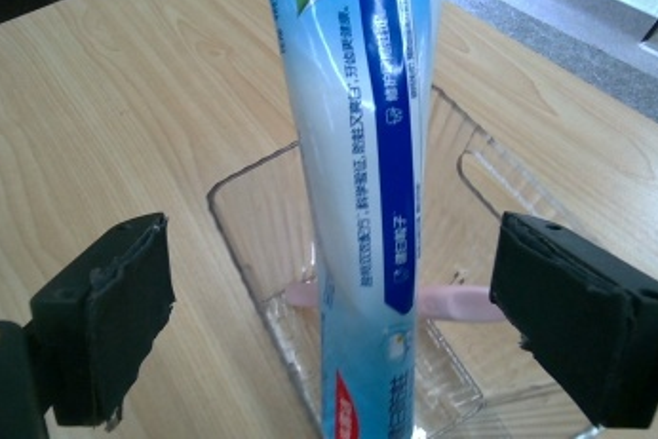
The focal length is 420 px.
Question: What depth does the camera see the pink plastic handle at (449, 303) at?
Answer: Depth: 14.2 centimetres.

